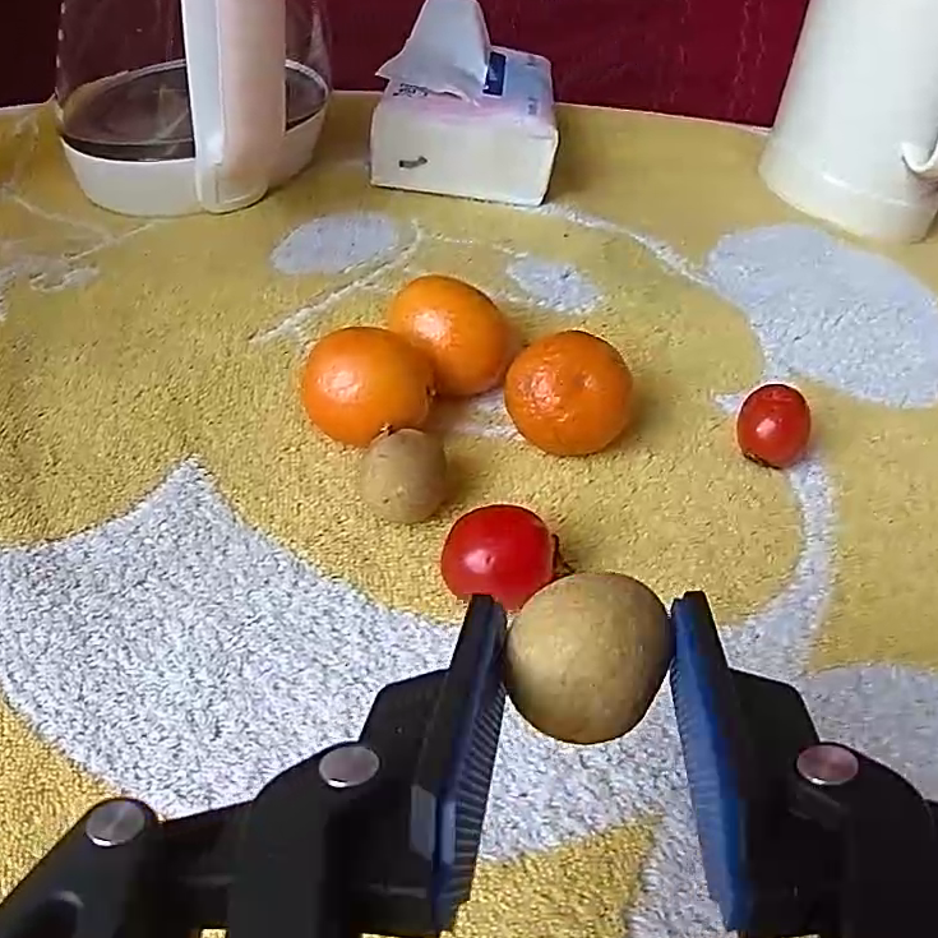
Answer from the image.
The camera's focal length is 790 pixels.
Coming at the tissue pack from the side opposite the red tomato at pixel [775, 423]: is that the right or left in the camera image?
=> left
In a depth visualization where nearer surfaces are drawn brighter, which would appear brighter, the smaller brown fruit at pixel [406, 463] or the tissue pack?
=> the smaller brown fruit
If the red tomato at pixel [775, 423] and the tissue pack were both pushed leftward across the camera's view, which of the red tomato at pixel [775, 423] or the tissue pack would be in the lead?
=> the tissue pack
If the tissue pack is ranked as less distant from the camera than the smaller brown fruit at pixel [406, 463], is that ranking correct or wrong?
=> wrong
